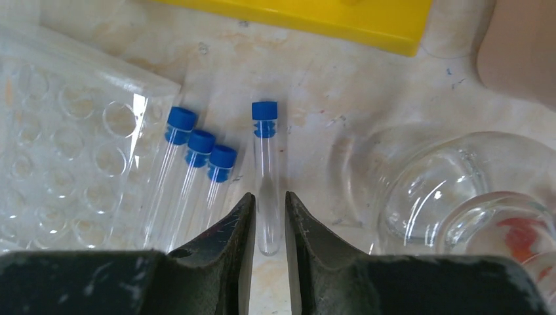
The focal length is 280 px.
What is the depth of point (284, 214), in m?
0.160
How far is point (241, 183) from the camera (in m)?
0.156
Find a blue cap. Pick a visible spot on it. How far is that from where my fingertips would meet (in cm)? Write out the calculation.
Where the fingertips would meet: at (270, 198), depth ≈ 14.9 cm
Blue cap: at (263, 108), depth ≈ 14.1 cm
Ahead = object depth - fingertip depth = 14.1 - 14.9 = -0.8 cm
Right of the fingertips ≈ -0.3 cm
Down from the fingertips ≈ -4.6 cm
Straight-line distance = √(ahead² + right² + down²) = √((-0.8)² + (-0.3)² + (-4.6)²) = 4.7 cm
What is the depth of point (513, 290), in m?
0.033
